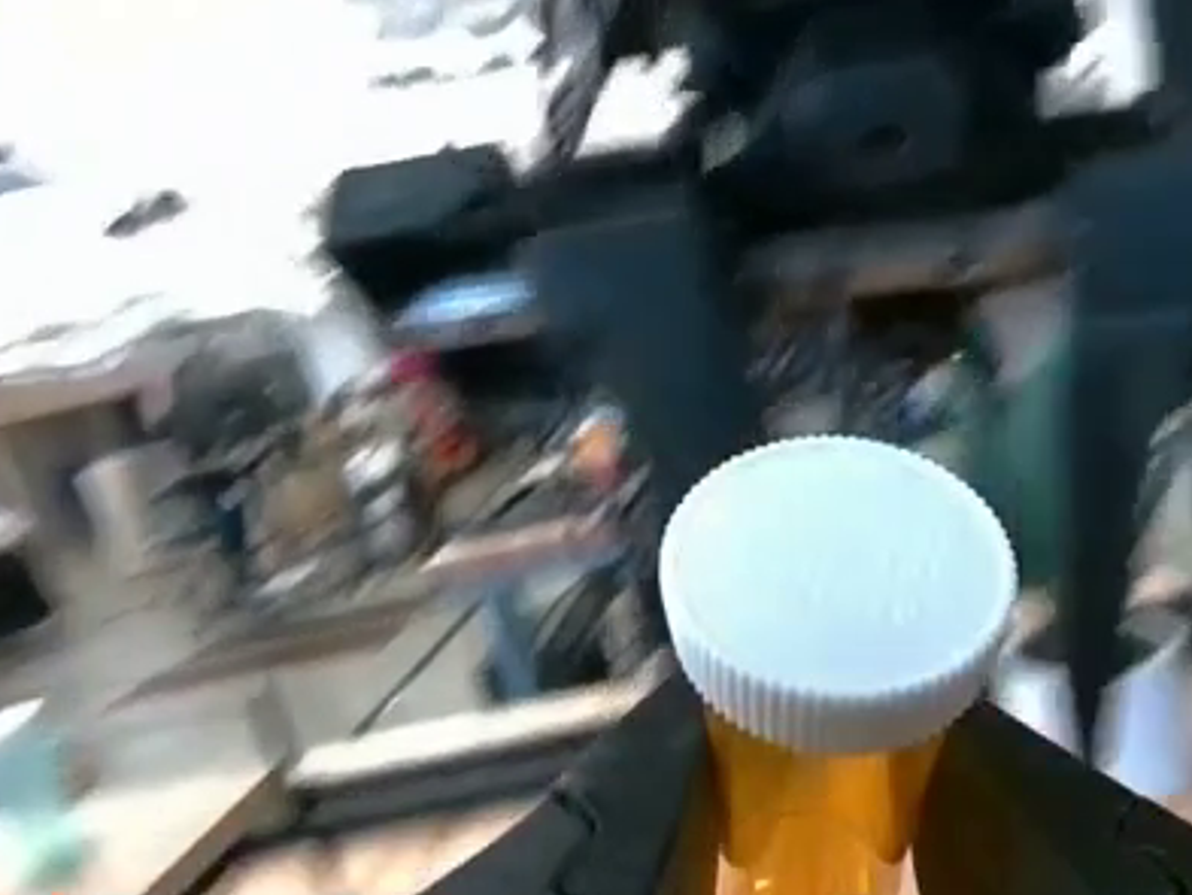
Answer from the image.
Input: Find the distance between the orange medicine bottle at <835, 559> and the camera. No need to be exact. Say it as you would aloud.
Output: Eight centimetres.
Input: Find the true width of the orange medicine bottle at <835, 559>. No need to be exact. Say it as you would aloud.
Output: Two centimetres.
